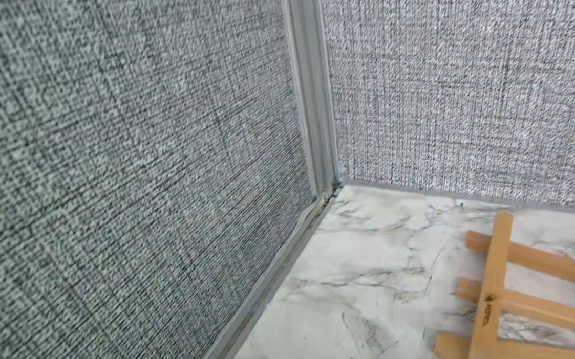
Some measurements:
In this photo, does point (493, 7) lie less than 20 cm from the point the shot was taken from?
no

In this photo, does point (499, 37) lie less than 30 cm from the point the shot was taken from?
no

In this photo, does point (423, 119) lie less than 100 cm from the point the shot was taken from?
yes

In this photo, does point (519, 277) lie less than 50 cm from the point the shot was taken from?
yes

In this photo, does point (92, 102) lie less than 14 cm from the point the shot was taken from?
no

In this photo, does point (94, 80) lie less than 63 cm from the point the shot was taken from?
yes

